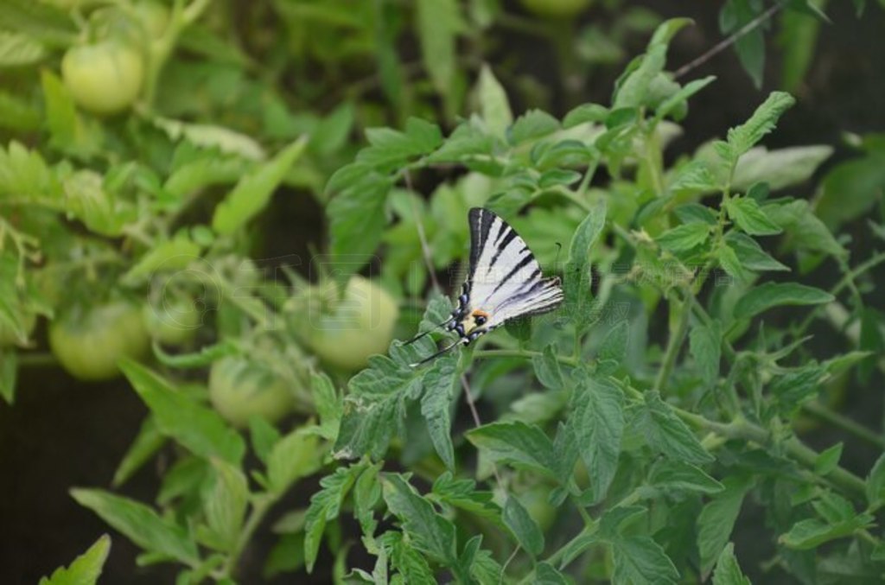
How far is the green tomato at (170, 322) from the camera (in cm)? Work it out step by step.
Edge pixels: (143, 319), (199, 319)
Physical size ≈ 2.8 cm
Size in the image = 199 - 143 = 56 px
Focal length ≈ 6770 px
Distance from the camera = focal length · physical size / size in the image = 6770 · 2.8 / 56 = 338.5 cm
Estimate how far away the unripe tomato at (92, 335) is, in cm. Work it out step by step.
Edge pixels: (55, 358), (145, 327)
Physical size ≈ 4.8 cm
Size in the image = √((145 - 55)² + (358 - 327)²) = 95 px
Distance from the camera = focal length · physical size / size in the image = 6770 · 4.8 / 95 = 342.1 cm
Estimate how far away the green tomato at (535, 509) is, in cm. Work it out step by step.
Edge pixels: (523, 489), (551, 527)
Physical size ≈ 2.3 cm
Size in the image = √((551 - 523)² + (527 - 489)²) = 47 px
Distance from the camera = focal length · physical size / size in the image = 6770 · 2.3 / 47 = 331.3 cm
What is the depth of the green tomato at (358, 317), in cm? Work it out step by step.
Edge pixels: (308, 319), (398, 319)
Physical size ≈ 4.5 cm
Size in the image = 398 - 308 = 90 px
Distance from the camera = focal length · physical size / size in the image = 6770 · 4.5 / 90 = 338.5 cm
